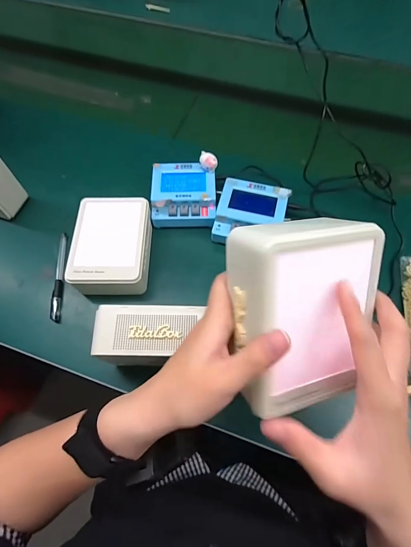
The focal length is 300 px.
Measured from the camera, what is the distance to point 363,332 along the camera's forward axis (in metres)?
0.202

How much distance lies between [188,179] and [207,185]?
0.033 m

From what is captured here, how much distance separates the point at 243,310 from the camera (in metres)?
0.222

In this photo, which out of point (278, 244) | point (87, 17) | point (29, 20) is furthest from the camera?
point (29, 20)

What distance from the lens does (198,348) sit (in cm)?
21.4

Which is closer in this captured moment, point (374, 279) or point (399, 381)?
point (399, 381)

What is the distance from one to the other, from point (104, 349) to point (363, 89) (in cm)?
88.8

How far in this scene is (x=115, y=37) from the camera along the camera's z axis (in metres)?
0.830

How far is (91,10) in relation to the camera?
2.679 feet

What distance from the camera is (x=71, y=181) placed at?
0.552m

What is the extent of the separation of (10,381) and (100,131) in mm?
821

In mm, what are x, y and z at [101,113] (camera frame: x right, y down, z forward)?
(-223, -345, 642)

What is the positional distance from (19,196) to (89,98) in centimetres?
31.4

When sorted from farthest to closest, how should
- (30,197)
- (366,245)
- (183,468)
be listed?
(30,197) > (183,468) > (366,245)

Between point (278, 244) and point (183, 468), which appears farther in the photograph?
point (183, 468)

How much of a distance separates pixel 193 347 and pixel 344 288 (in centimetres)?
11.4

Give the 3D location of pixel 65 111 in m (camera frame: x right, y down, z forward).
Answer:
(-0.300, -0.348, 0.642)

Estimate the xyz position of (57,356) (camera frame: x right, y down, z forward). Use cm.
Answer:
(-20.3, 11.4, 41.4)

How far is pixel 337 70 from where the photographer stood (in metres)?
0.793

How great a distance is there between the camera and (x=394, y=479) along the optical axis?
196mm

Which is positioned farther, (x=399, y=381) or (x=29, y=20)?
(x=29, y=20)

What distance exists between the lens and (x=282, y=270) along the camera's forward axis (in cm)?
19.4

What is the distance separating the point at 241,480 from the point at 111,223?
17.02 inches
